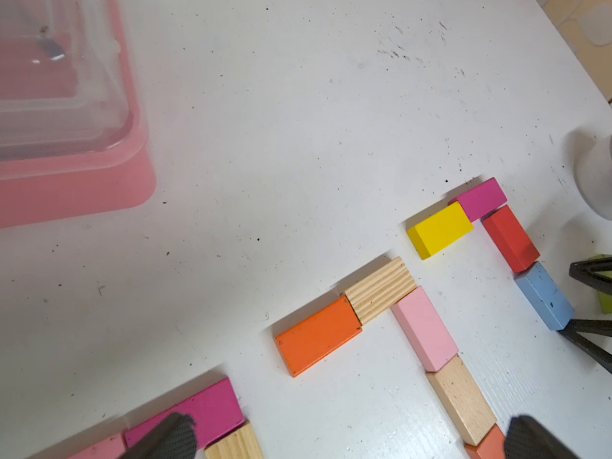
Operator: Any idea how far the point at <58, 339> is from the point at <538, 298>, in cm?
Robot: ~38.4 cm
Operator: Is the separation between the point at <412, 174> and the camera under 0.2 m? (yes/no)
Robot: No
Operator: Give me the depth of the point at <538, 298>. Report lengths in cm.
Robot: ~28.7 cm
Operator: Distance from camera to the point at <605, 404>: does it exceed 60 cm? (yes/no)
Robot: No
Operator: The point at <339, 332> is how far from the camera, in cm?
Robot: ~23.5 cm
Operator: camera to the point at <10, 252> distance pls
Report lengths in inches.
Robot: ~9.1 in
